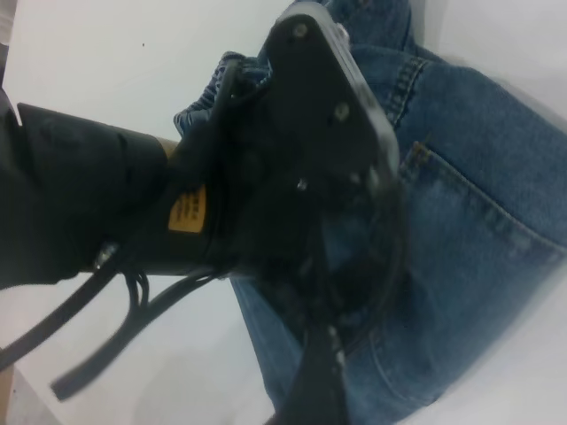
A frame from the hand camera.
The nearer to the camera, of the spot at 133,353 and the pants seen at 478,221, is the pants seen at 478,221.
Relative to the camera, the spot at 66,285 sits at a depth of 649 mm.
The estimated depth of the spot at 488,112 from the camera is 277 mm.
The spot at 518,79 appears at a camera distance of 289 mm.
